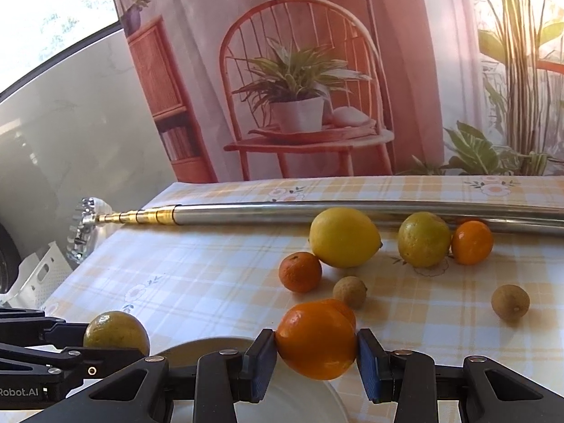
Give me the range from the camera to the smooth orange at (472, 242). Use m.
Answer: 0.268 m.
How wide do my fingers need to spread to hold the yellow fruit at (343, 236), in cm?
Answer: 5.9 cm.
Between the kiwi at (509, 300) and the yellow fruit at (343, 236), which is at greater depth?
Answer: The yellow fruit.
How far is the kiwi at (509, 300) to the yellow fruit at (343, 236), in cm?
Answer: 14.5 cm.
